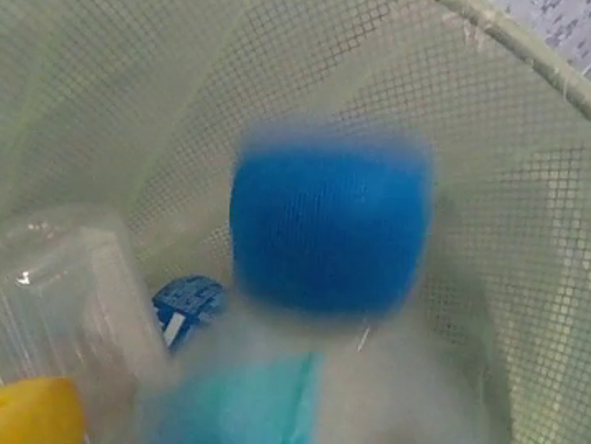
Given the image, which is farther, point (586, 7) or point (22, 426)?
point (586, 7)

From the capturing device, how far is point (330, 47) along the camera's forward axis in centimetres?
21.8

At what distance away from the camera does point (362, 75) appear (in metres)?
0.22

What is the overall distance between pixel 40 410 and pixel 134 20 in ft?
0.47

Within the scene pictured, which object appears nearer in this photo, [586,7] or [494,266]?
[494,266]

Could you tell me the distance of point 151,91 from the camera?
0.23 m

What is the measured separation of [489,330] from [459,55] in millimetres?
111

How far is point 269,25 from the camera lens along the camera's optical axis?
0.21m

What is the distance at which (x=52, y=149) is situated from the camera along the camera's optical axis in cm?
22.8

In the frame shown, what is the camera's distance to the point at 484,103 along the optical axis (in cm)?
21.4

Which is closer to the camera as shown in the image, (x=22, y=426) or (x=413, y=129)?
(x=22, y=426)

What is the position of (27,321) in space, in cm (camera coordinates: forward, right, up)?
(21.6, -8.5, -3.1)

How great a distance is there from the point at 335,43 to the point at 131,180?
0.10m

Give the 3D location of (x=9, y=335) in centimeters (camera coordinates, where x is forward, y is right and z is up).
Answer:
(21.4, -9.0, -3.6)

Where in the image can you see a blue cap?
(327, 225)

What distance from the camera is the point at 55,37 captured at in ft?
0.62

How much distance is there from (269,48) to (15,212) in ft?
0.35

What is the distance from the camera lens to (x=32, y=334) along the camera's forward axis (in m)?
0.22
